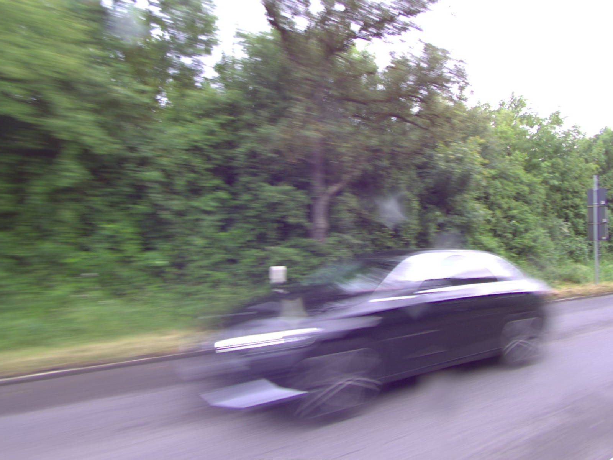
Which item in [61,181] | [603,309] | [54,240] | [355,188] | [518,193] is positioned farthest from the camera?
[518,193]

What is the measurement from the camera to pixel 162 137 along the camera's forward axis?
29.4 ft

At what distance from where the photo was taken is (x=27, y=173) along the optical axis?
8.16 metres

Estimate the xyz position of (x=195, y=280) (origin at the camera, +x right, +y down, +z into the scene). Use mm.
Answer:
(-2595, 1143, 8774)

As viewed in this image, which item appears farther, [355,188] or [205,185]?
[355,188]

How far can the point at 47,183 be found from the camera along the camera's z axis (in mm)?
7477

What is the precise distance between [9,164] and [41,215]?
1135 millimetres

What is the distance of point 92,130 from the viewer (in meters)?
7.91

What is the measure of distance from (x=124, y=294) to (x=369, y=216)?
803 cm

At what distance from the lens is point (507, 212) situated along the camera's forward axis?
17.0m

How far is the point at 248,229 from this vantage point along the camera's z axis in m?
10.2

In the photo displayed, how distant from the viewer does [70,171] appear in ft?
24.6

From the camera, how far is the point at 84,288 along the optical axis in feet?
25.6

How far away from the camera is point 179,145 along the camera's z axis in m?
9.16

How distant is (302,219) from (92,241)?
4982mm

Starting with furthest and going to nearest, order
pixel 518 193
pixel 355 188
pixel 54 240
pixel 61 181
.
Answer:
pixel 518 193 → pixel 355 188 → pixel 54 240 → pixel 61 181

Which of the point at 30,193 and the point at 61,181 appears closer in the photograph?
the point at 61,181

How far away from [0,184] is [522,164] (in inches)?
935

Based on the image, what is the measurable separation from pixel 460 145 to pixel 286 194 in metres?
7.32

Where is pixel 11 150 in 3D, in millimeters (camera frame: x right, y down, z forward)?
(-6054, -1563, 7637)

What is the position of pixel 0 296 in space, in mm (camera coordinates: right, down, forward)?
(-5559, 1153, 6759)

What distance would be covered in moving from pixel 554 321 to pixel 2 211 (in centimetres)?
1002

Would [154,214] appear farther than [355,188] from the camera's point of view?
No
